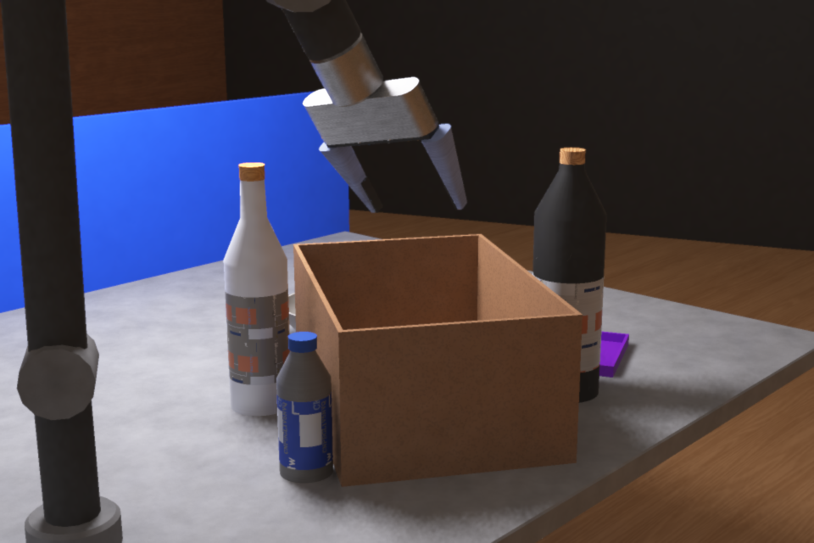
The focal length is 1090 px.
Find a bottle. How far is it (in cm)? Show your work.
Location: (304, 412)
Edge pixels: (302, 332), (306, 482)
Size in the image = sqrt((306 - 302)^2 + (482 - 332)^2) = 150 px
Real size ≈ 15.9 cm
Distance from the camera = focal length * real size / size in the image = 1090 * 15.9 / 150 = 115.5 cm
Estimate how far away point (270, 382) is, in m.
1.321
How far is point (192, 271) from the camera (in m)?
1.973
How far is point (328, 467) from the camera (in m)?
1.164
